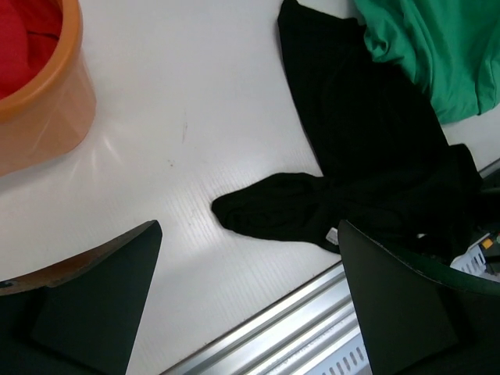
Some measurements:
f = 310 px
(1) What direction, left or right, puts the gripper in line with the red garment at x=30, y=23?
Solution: left
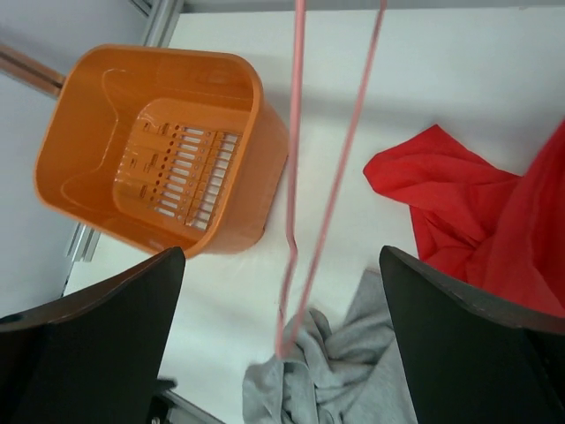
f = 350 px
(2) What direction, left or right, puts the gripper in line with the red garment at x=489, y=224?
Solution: right
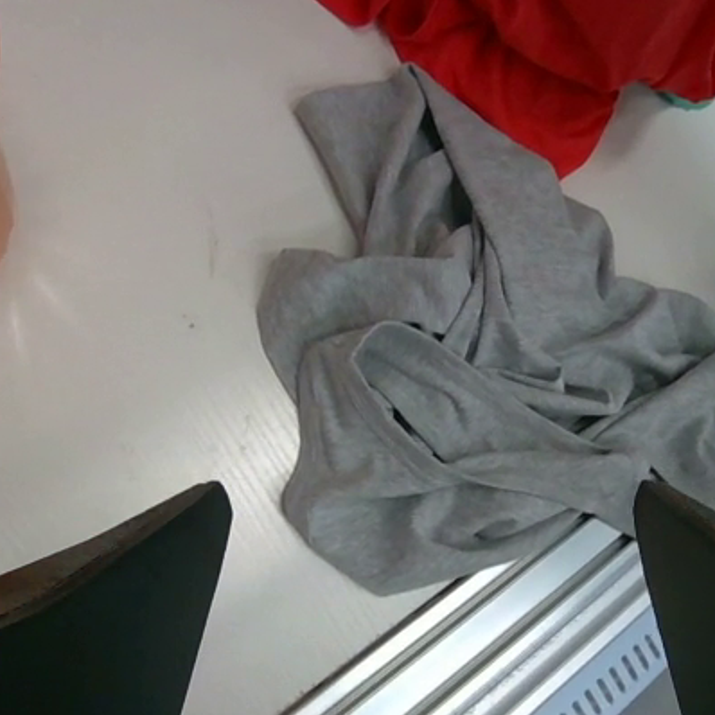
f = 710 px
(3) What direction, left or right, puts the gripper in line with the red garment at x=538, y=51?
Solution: right
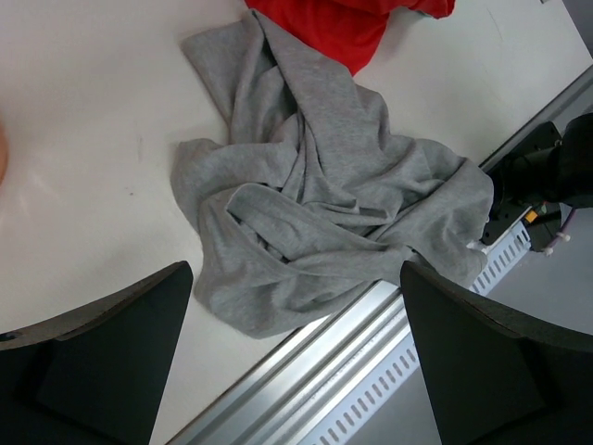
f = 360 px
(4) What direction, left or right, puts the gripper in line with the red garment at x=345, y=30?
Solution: right
